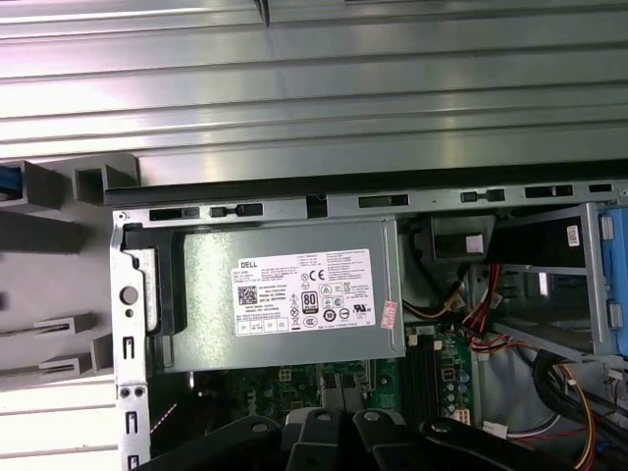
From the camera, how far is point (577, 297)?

0.36 meters

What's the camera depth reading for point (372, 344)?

0.21 meters

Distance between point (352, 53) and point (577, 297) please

0.32 meters

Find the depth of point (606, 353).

0.21 meters

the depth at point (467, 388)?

0.35 meters

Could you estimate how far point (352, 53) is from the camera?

0.38 meters

